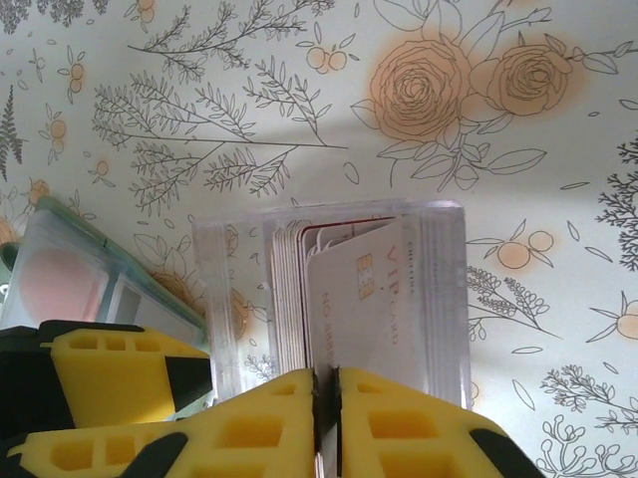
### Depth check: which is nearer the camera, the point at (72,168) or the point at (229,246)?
the point at (229,246)

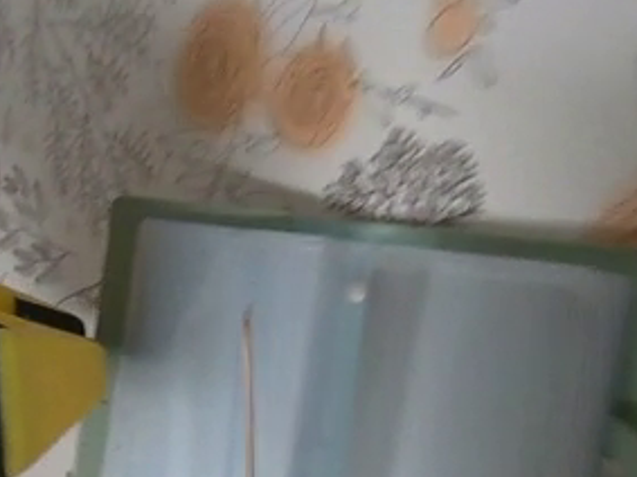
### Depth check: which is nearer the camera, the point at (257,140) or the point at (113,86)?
the point at (257,140)

